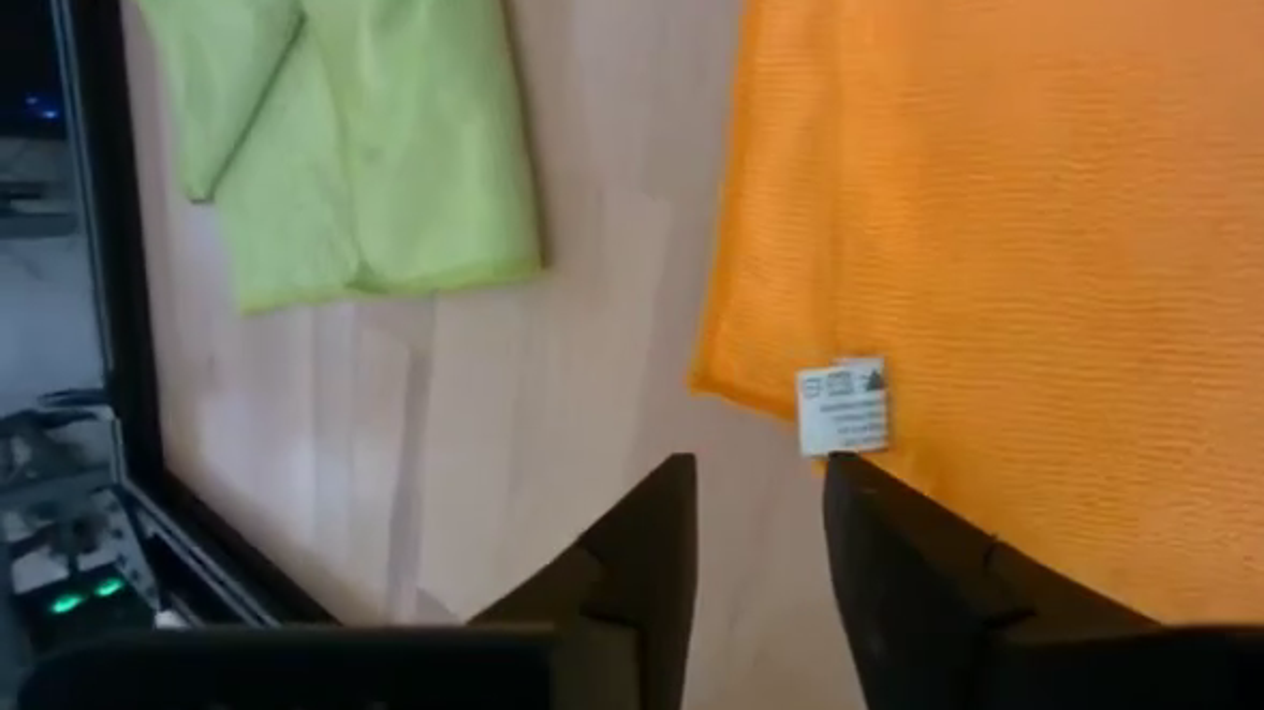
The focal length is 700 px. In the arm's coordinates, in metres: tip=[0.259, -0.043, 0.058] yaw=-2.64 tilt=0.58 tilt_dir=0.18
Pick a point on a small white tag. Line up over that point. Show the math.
Small white tag: at (842, 391)
Where the gripper would land: (880, 414)
Error right in the image ≈ -0.010 m
Error up in the image ≈ 0.004 m
Image right, in the arm's axes = (cos(yaw), sin(yaw)) = (cos(-2.64), sin(-2.64)) = (-0.877, -0.481)
Image up, in the arm's axes = (-sin(yaw), cos(yaw)) = (0.481, -0.877)
Move = error right * image right + error up * image up = -0.010 * (-0.877, -0.481) + 0.004 * (0.481, -0.877) = (0.011, 0.001) m
Goal = tip + move = (0.259, -0.043) + (0.011, 0.001) = (0.270, -0.042) m
Distance to move = sqrt(0.011^2 + 0.001^2) = 0.011 m
Lined up already (within 0.02 m)? 0.011 < 0.02, so yes
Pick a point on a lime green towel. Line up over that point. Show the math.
Lime green towel: at (374, 194)
Where the gripper would land: (880, 414)
Error right in the image ≈ -0.180 m
Error up in the image ≈ 0.057 m
Image right, in the arm's axes = (cos(yaw), sin(yaw)) = (cos(-2.64), sin(-2.64)) = (-0.877, -0.481)
Image up, in the arm's axes = (-sin(yaw), cos(yaw)) = (0.481, -0.877)
Move = error right * image right + error up * image up = -0.180 * (-0.877, -0.481) + 0.057 * (0.481, -0.877) = (0.185, 0.037) m
Goal = tip + move = (0.259, -0.043) + (0.185, 0.037) = (0.444, -0.006) m
Distance to move = sqrt(0.185^2 + 0.037^2) = 0.189 m
Lined up already (within 0.02 m)? 0.189 >= 0.02, so no
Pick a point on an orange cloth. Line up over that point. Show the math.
Orange cloth: at (1052, 183)
Where the gripper would land: (880, 414)
Error right in the image ≈ 0.032 m
Error up in the image ≈ 0.051 m
Image right, in the arm's axes = (cos(yaw), sin(yaw)) = (cos(-2.64), sin(-2.64)) = (-0.877, -0.481)
Image up, in the arm's axes = (-sin(yaw), cos(yaw)) = (0.481, -0.877)
Move = error right * image right + error up * image up = 0.032 * (-0.877, -0.481) + 0.051 * (0.481, -0.877) = (-0.004, -0.060) m
Goal = tip + move = (0.259, -0.043) + (-0.004, -0.060) = (0.255, -0.103) m
Distance to move = sqrt((-0.004)^2 + (-0.060)^2) = 0.060 m
Lined up already (within 0.02 m)? 0.060 >= 0.02, so no
